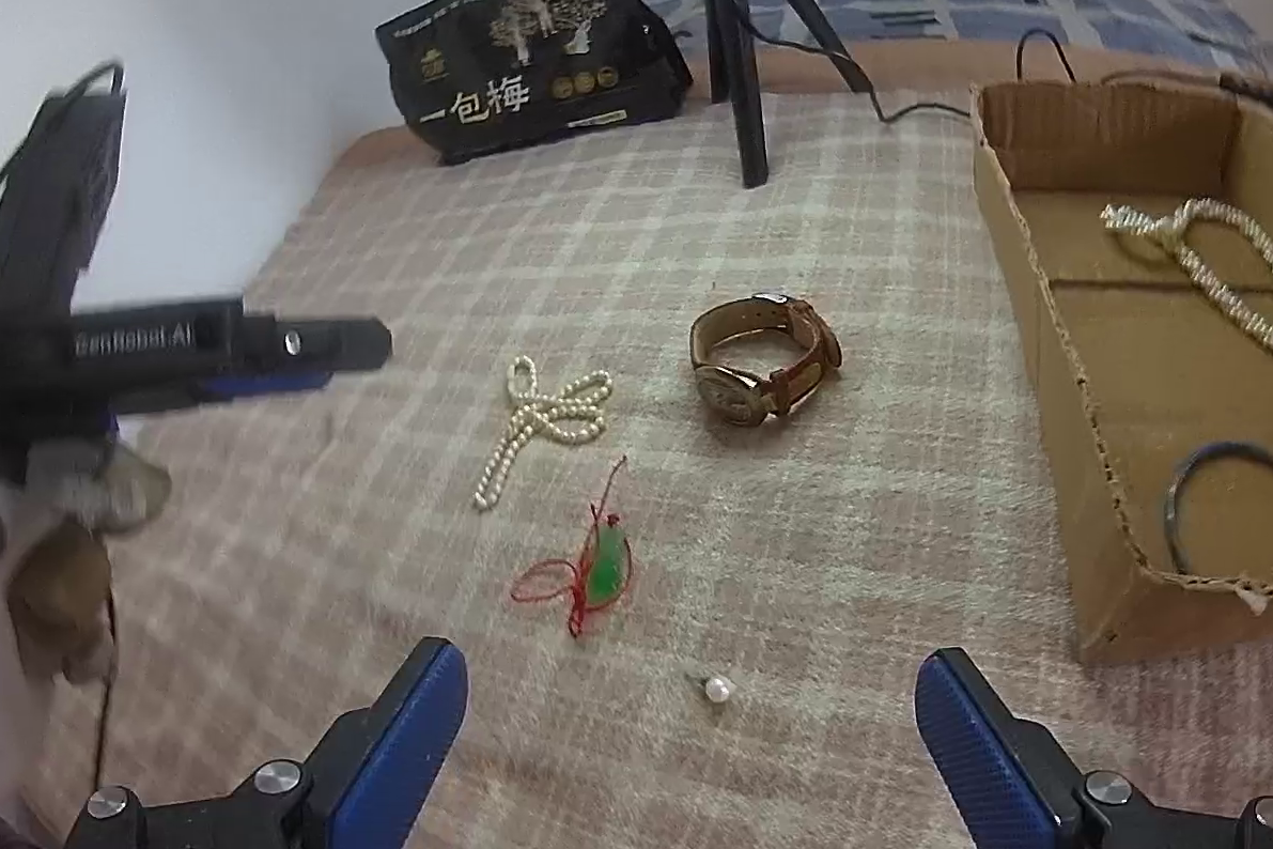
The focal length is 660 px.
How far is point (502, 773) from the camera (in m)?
0.206
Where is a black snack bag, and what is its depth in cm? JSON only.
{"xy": [549, 47], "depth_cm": 41.8}
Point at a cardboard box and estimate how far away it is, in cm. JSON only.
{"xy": [1137, 371], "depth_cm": 21.5}
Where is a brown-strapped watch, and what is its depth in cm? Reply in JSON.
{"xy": [740, 395], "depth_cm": 25.2}
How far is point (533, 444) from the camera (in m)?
0.289
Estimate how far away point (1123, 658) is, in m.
0.159
